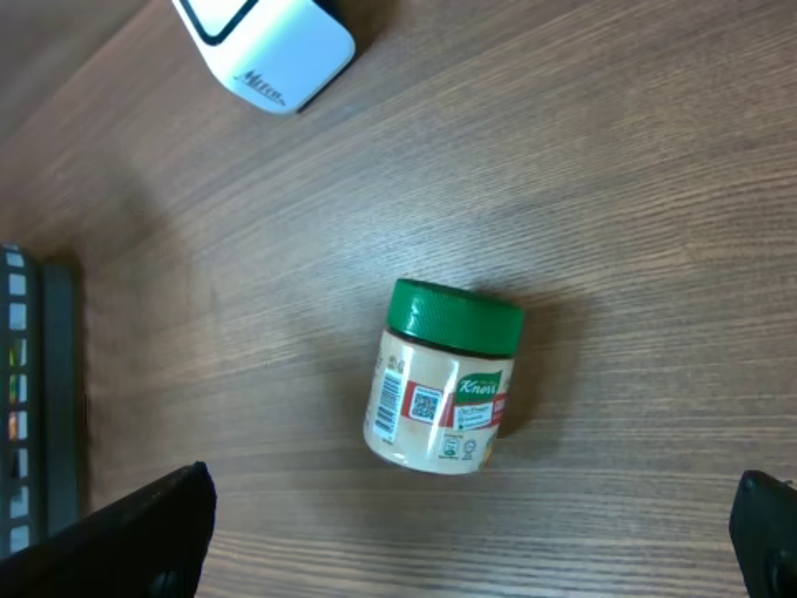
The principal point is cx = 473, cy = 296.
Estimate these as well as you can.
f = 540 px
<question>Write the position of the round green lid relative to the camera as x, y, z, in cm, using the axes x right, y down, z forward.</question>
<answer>(-0.8, 0.9, 23.9)</answer>
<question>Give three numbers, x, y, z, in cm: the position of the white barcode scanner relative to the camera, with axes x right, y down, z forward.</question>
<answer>(-12.6, -16.0, 34.3)</answer>
